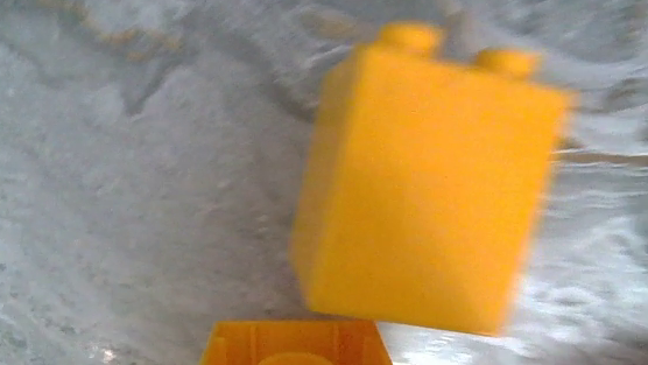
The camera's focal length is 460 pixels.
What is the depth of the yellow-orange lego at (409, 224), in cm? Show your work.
True span ≈ 3.8 cm
Edge pixels: (383, 318), (455, 63)
Span in pixels = √((455 − 383)² + (318 − 63)²) = 265 px
Distance = focal length × true span / span in pixels = 460 × 3.8 / 265 = 6.6 cm
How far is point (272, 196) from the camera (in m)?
0.095
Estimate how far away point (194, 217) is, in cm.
9.5
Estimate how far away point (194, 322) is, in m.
0.100
